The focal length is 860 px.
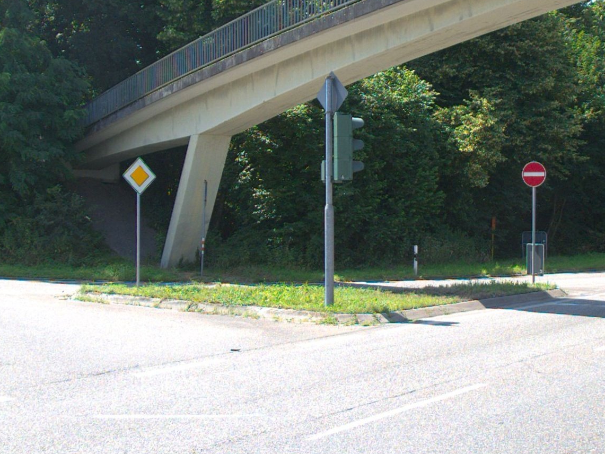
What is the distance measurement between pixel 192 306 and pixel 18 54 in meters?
18.4

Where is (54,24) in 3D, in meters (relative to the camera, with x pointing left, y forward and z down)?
(11.38, 39.88, -8.89)

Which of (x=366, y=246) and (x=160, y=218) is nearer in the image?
(x=366, y=246)

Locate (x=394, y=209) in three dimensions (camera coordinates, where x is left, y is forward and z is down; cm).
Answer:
(-343, 3189, -62)

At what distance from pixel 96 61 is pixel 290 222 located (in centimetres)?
1151

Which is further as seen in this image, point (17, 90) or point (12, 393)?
point (17, 90)

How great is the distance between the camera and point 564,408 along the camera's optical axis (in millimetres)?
7333

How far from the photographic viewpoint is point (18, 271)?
28108 millimetres

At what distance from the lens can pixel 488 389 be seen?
27.0 feet

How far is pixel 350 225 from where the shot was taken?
30462 mm

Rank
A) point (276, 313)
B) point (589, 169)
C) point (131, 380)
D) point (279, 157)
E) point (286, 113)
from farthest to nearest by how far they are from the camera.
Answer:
point (589, 169) > point (279, 157) > point (286, 113) > point (276, 313) > point (131, 380)

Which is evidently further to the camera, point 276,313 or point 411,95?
point 411,95

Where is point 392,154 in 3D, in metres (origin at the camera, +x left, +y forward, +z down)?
(-3.64, 34.46, -2.81)

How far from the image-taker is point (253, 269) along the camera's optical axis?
91.8 ft

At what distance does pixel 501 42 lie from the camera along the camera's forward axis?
35875mm

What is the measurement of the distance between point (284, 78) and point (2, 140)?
13091mm

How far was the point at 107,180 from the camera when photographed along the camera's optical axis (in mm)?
38193

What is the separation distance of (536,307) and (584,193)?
2848 cm

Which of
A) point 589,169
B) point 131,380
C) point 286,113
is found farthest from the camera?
point 589,169

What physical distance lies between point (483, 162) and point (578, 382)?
81.1 ft

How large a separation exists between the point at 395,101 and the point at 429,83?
518 centimetres

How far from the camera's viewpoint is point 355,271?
93.3 ft

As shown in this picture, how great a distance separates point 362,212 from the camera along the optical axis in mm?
30089
